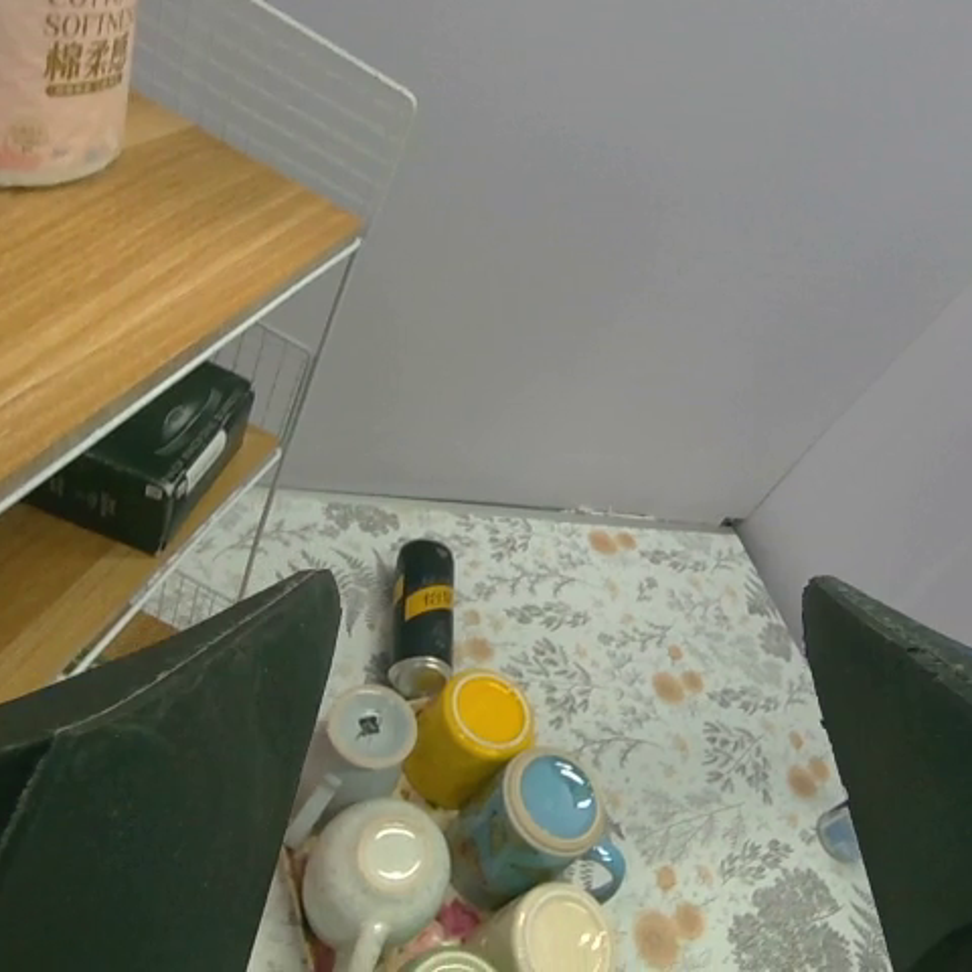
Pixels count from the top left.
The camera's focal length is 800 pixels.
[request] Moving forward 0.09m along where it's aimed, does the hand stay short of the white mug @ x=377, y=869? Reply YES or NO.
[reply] NO
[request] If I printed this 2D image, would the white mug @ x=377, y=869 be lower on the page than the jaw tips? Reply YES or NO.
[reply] YES.
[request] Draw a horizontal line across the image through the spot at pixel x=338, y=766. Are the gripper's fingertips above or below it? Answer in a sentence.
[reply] The gripper's fingertips appear above the spot at pixel x=338, y=766 in the image.
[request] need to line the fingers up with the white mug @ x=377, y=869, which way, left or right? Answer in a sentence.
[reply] The answer is left.
